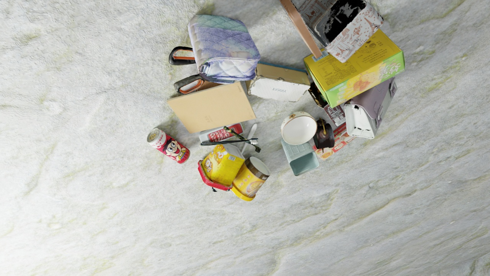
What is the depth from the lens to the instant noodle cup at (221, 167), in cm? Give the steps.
Opposite edges: (230, 144), (209, 186)
Real span across the view ≈ 14.9 cm
Apparent span = sqrt((230 - 209)^2 + (186 - 144)^2) = 47 px
Focal length ≈ 350 px
Depth = focal length * real span / apparent span = 350 * 14.9 / 47 = 111.0 cm
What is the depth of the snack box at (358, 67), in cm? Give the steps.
Opposite edges: (316, 86), (397, 45)
Real span across the view ≈ 23.8 cm
Apparent span = sqrt((397 - 316)^2 + (86 - 45)^2) = 91 px
Depth = focal length * real span / apparent span = 350 * 23.8 / 91 = 91.5 cm
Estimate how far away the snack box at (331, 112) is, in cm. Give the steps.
Opposite edges: (310, 83), (344, 122)
Real span across the view ≈ 15.1 cm
Apparent span = sqrt((344 - 310)^2 + (122 - 83)^2) = 52 px
Depth = focal length * real span / apparent span = 350 * 15.1 / 52 = 101.6 cm
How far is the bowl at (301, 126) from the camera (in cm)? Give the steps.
Opposite edges: (280, 128), (317, 128)
Real span across the view ≈ 11.4 cm
Apparent span = 317 - 280 = 37 px
Depth = focal length * real span / apparent span = 350 * 11.4 / 37 = 107.8 cm
